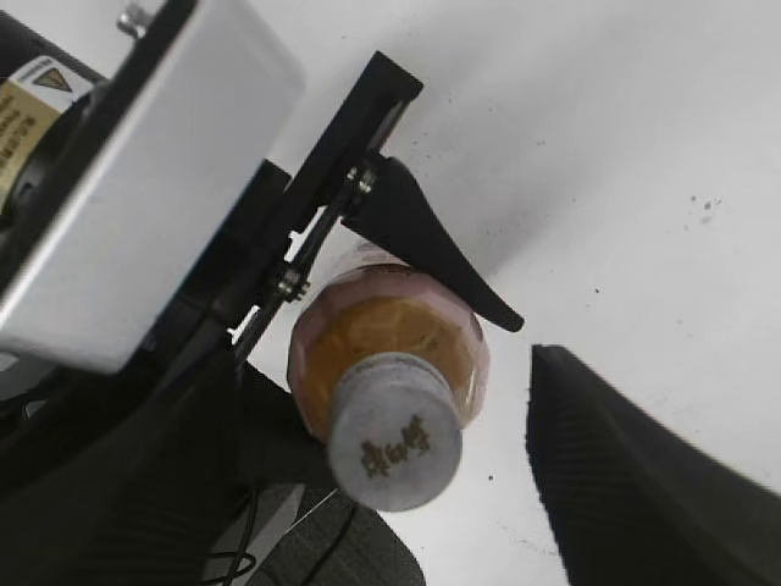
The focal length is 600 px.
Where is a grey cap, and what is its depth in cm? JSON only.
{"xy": [394, 442], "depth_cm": 11.9}
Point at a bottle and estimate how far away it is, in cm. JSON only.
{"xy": [388, 363], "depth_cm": 13.1}
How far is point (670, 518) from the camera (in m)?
0.066
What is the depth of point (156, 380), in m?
0.166
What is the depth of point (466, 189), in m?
0.331
